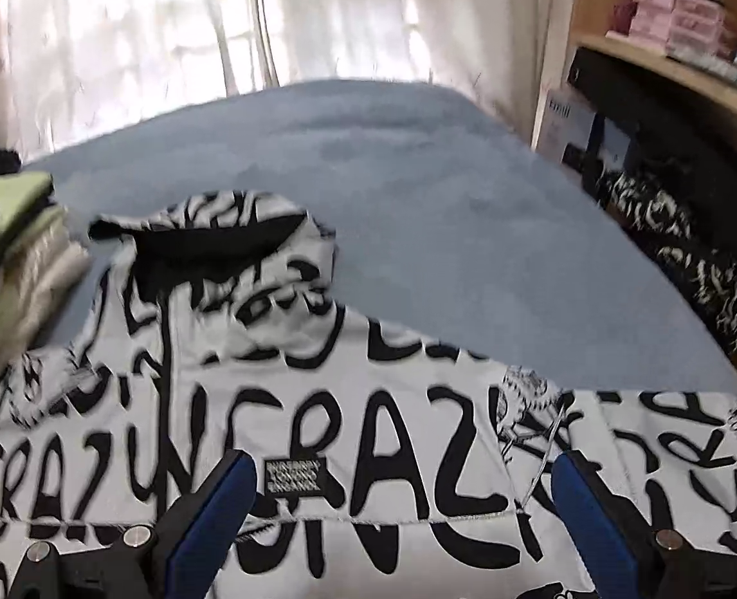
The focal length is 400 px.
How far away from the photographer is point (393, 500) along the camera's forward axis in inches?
9.24

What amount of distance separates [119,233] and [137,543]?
420 millimetres

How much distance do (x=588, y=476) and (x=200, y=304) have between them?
1.106 ft

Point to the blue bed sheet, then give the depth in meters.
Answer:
(402, 170), 0.579 meters

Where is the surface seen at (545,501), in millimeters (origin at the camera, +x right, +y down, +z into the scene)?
(116, 131, 218)

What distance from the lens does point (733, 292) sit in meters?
0.496

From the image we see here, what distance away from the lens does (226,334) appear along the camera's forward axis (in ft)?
1.062

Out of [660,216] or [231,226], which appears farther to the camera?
[660,216]

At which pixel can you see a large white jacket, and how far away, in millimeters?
(350, 401), 299 millimeters

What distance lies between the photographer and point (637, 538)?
0.058 meters

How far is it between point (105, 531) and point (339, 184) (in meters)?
0.496

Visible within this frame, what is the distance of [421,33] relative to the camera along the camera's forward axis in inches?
39.37

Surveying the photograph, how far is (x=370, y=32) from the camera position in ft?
3.187

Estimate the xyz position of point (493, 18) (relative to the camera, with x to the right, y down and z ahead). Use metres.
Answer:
(0.318, -0.793, 0.858)

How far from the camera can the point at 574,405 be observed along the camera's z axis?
26.7 cm

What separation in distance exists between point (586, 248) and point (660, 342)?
6.35 inches

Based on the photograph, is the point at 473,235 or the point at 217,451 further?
the point at 473,235

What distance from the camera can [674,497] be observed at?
0.613ft

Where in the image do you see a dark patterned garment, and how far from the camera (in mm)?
(704,253), 544 mm

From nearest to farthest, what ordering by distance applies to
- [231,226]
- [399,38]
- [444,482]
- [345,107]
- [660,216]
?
1. [444,482]
2. [231,226]
3. [660,216]
4. [345,107]
5. [399,38]
